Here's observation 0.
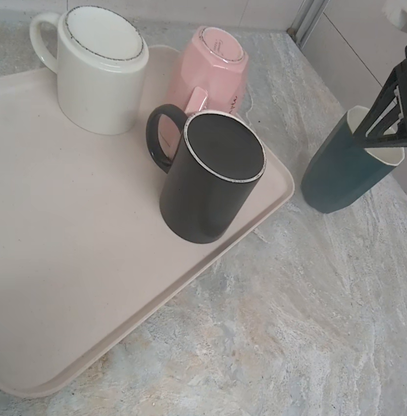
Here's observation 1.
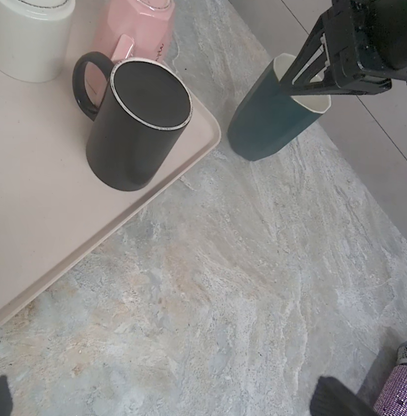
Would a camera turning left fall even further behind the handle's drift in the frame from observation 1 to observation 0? yes
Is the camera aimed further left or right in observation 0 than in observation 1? left
